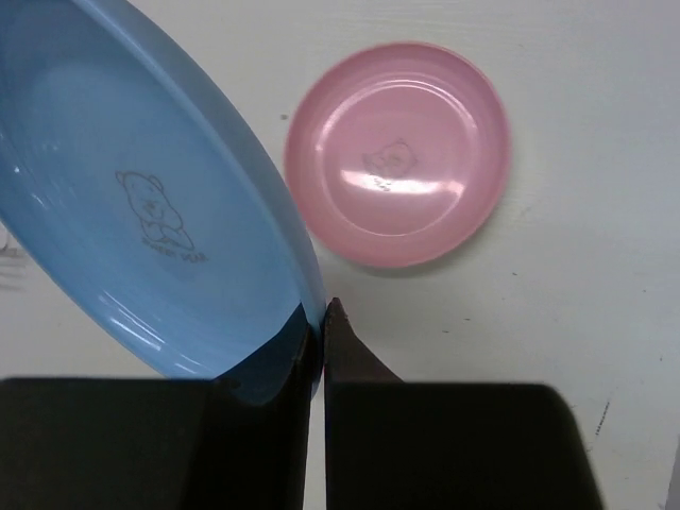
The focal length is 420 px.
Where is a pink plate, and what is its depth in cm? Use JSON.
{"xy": [397, 148], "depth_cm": 39.4}
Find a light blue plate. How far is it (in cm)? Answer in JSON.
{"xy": [142, 191], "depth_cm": 17.1}
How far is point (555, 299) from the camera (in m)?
0.353
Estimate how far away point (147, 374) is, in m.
0.475
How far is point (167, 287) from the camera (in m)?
0.203
